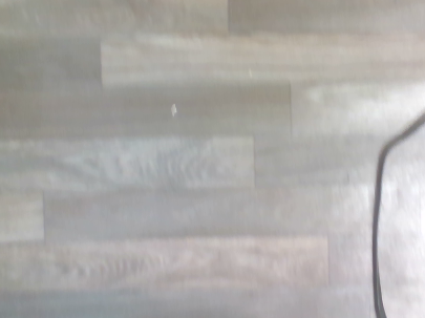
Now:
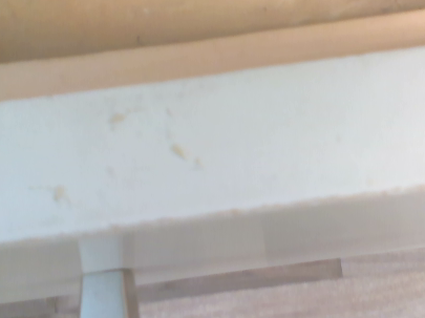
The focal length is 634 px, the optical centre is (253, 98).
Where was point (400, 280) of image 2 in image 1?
out of view
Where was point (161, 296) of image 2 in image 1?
out of view
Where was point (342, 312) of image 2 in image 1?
out of view
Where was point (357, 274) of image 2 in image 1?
out of view
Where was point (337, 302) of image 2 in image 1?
out of view
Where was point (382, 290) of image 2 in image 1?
out of view
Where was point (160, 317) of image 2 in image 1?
out of view
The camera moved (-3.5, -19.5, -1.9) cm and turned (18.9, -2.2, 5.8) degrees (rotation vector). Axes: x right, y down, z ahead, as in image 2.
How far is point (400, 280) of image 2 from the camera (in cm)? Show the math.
Match in image 1: out of view, so can't triangulate
Depth ~ 88.7 cm
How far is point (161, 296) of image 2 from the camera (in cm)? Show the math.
Match in image 1: out of view, so can't triangulate
Depth ~ 88.9 cm
